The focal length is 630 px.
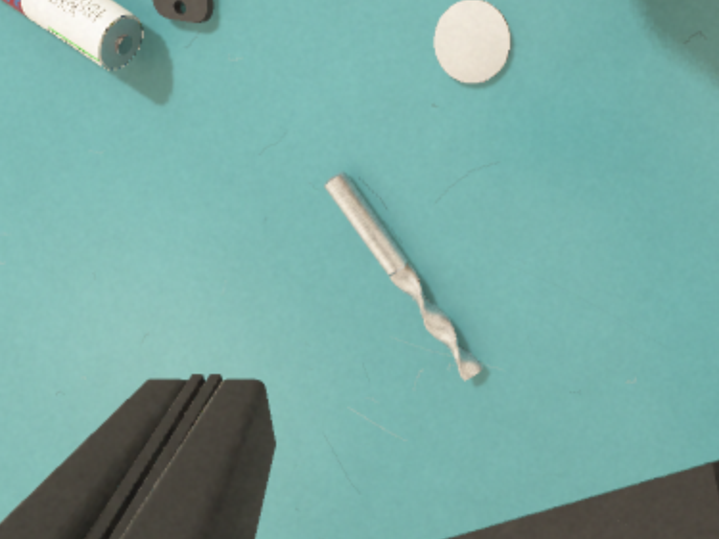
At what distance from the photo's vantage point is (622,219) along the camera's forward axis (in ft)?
0.579

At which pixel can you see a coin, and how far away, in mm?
[472, 41], 175 mm

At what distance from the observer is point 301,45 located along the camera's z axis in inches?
7.75

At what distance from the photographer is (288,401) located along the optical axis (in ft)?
0.814

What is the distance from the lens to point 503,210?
0.190 metres

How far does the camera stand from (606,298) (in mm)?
186
